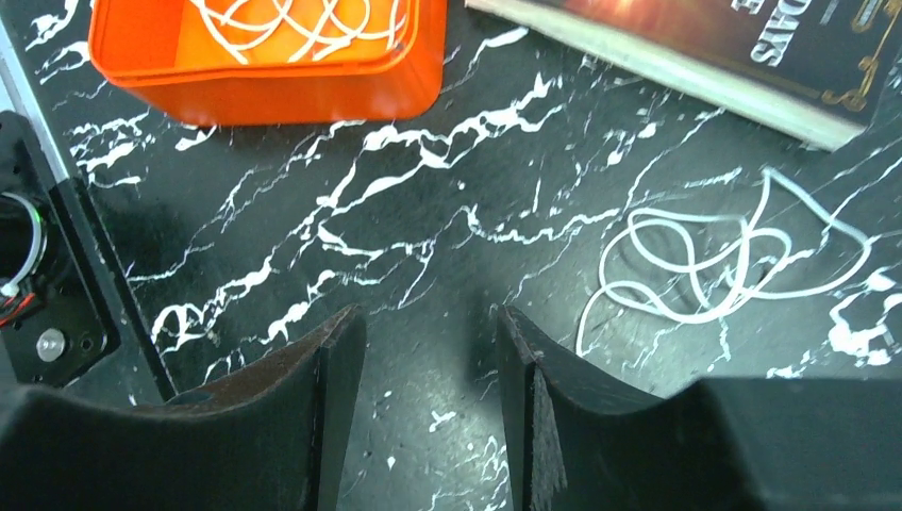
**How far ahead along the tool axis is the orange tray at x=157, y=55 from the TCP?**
about 20.6 centimetres

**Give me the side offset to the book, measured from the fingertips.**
16.8 centimetres to the right

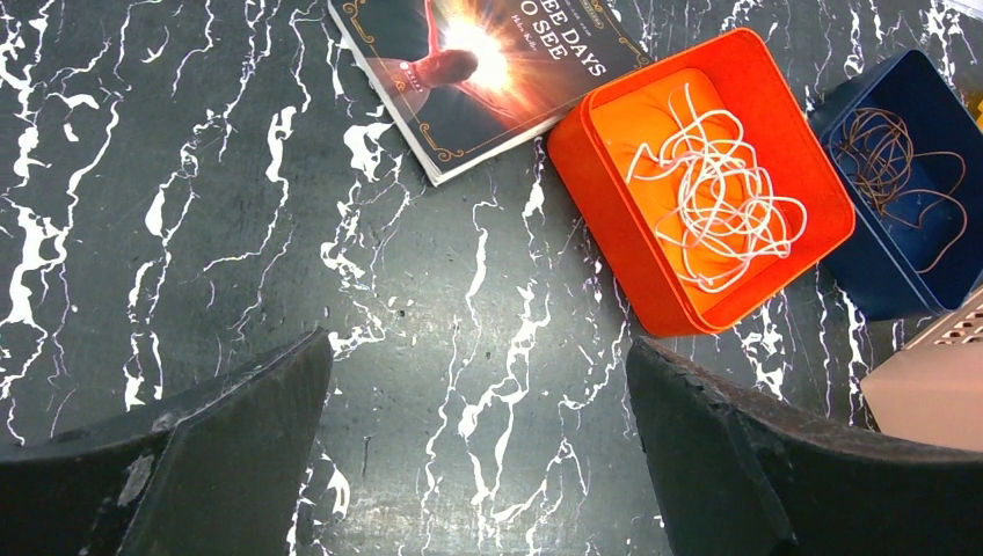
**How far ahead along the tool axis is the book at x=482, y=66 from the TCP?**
about 26.9 centimetres

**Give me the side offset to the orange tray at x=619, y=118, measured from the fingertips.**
11.2 centimetres to the right

